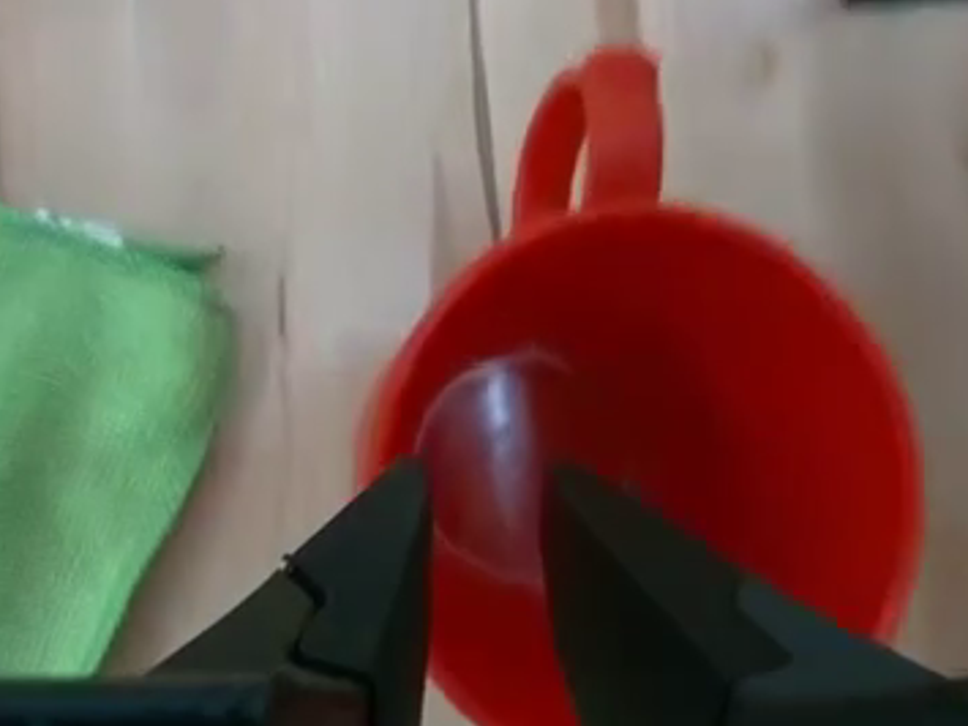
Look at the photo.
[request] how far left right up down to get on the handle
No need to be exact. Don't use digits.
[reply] two centimetres to the right, then four centimetres up
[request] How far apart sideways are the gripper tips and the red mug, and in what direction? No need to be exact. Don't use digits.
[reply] five centimetres to the right
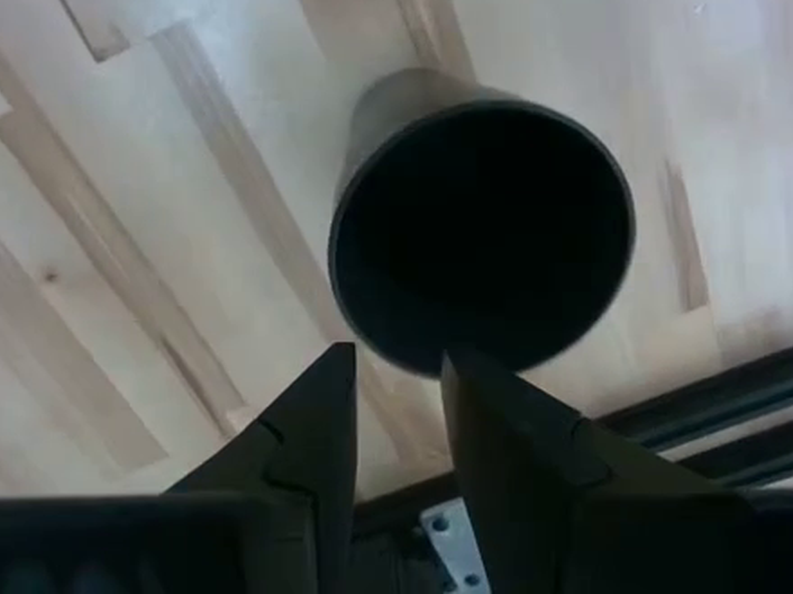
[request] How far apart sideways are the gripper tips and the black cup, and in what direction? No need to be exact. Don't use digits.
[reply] four centimetres to the right
